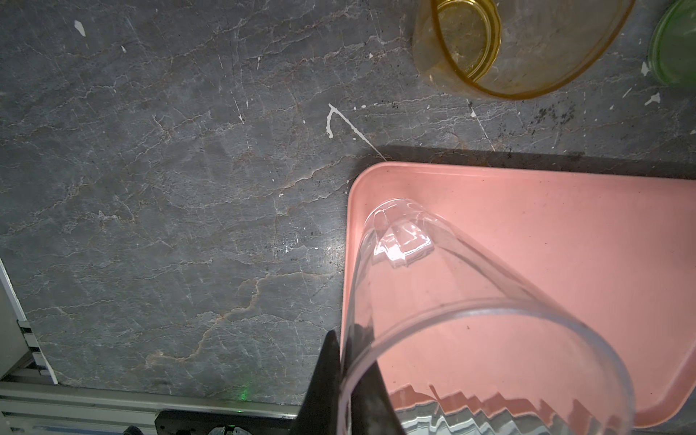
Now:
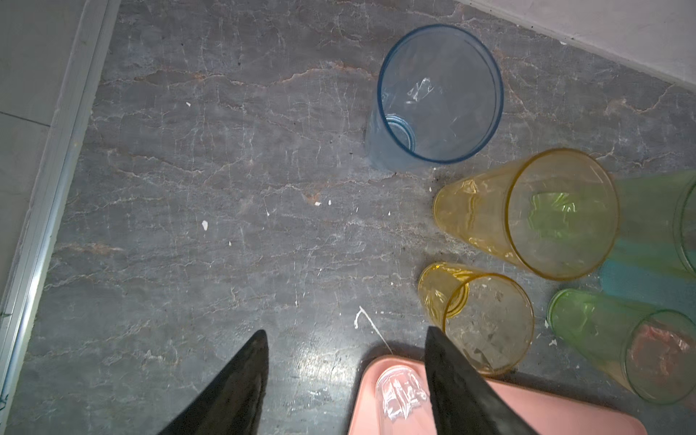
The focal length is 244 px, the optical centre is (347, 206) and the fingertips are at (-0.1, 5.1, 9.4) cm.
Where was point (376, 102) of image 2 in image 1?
out of view
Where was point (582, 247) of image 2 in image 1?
out of view
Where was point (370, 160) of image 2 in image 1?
out of view
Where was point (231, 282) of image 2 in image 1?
[149, 107]
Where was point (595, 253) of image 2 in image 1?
out of view
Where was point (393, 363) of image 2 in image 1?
[390, 168]
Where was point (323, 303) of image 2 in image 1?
[276, 110]
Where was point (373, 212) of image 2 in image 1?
out of view
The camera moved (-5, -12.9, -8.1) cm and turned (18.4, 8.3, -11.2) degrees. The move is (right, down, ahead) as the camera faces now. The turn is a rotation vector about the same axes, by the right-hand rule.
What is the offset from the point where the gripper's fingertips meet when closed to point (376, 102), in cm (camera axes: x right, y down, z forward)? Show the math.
Match in image 1: out of view, so can't triangulate
Depth: about 16.1 cm
Right of the camera: about 1.9 cm
Down from the camera: about -6.4 cm
Offset = (right, down, depth) - fingertips = (1.9, -6.4, 16.1) - (-0.1, 5.1, 9.4) = (2.0, -11.5, 6.7) cm
Between the fingers? no
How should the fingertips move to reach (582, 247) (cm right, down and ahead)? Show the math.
Match in image 1: out of view, so can't triangulate
Depth: about 17.4 cm
Right of the camera = (x - centre x) * depth / focal length = (582 - 347) * 17.4 / 244 = 16.8 cm
Down from the camera = (y - centre y) * depth / focal length = (247 - 206) * 17.4 / 244 = 2.9 cm
Offset = (right, down, depth) - fingertips = (16.8, 2.9, 17.4) - (-0.1, 5.1, 9.4) = (16.9, -2.2, 8.0) cm
Between the fingers? no
